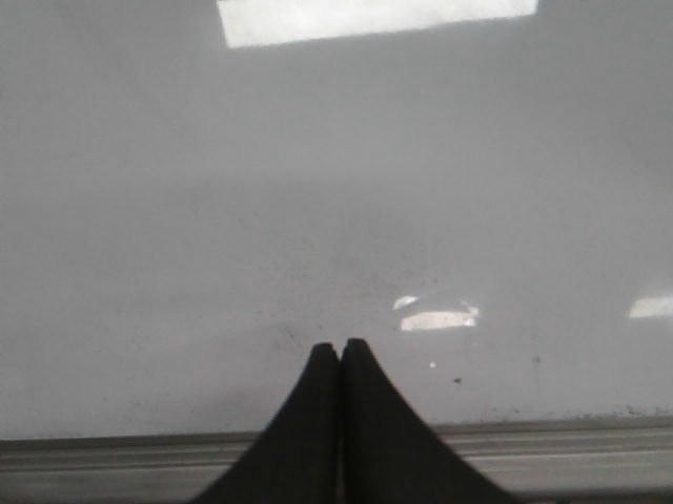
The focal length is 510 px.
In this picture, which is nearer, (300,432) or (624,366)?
(300,432)

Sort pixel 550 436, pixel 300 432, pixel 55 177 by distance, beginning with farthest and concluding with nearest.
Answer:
pixel 55 177 → pixel 550 436 → pixel 300 432

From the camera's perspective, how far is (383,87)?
6.36 inches

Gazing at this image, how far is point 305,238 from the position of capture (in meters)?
0.16

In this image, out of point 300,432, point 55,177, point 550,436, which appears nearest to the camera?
point 300,432

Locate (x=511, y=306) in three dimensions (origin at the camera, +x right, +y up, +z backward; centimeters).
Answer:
(5.1, -2.0, -15.6)

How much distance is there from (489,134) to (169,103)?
0.10m

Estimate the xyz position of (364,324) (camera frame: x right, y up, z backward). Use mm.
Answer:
(7, -25, -155)

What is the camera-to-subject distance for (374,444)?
7.4 centimetres

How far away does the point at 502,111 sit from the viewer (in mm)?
159

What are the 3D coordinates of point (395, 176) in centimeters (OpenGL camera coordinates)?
(1.7, 2.0, -15.9)

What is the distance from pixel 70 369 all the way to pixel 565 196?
160mm

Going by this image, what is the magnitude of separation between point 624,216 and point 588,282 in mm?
23

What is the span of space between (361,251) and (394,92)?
51 millimetres

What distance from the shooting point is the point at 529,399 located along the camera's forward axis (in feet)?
0.48

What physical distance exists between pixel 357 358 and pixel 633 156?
0.373 feet

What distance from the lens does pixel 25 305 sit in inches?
6.38

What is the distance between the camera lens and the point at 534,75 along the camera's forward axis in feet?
0.53

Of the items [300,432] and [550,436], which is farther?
[550,436]

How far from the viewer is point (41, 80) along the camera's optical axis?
169 millimetres

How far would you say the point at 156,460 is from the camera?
14.9 cm

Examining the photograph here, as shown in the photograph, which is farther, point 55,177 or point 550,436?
point 55,177

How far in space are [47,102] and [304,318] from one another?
0.11 metres
